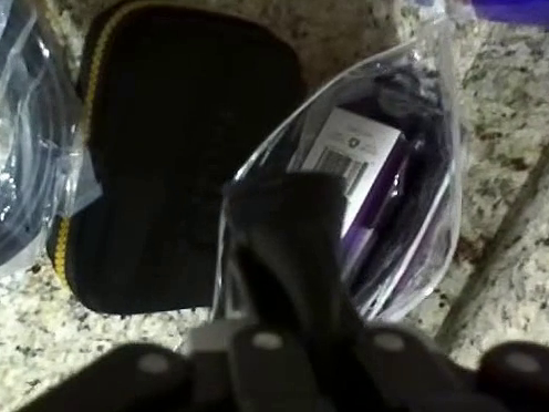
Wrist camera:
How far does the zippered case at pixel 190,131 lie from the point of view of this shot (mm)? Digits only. 346
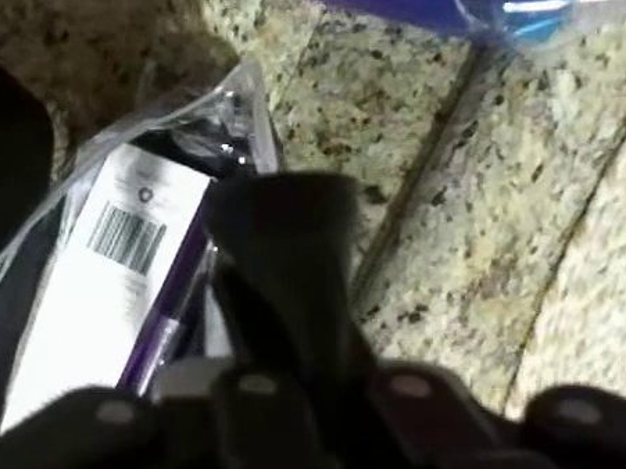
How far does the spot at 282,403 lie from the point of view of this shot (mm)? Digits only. 124
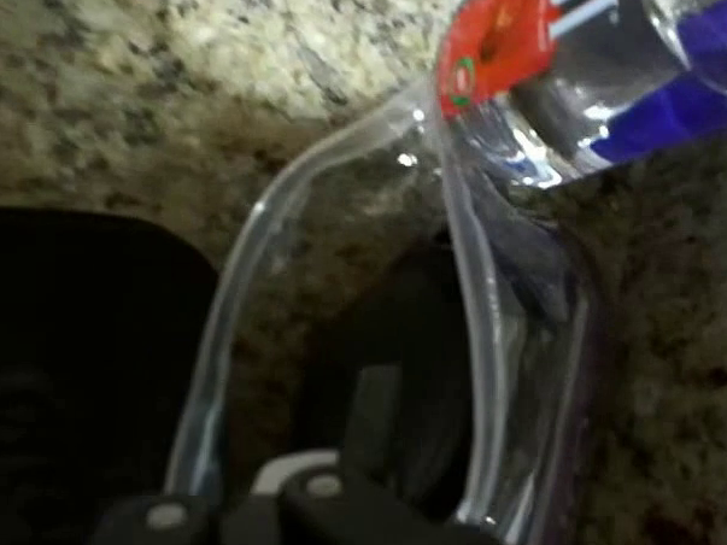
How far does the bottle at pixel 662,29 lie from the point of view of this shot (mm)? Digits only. 211
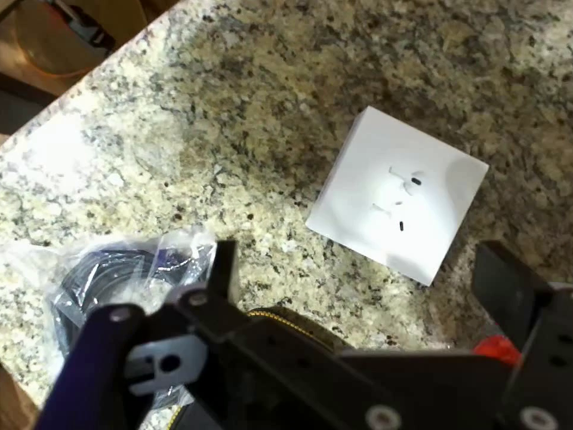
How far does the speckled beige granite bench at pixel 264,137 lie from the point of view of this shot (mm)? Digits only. 361
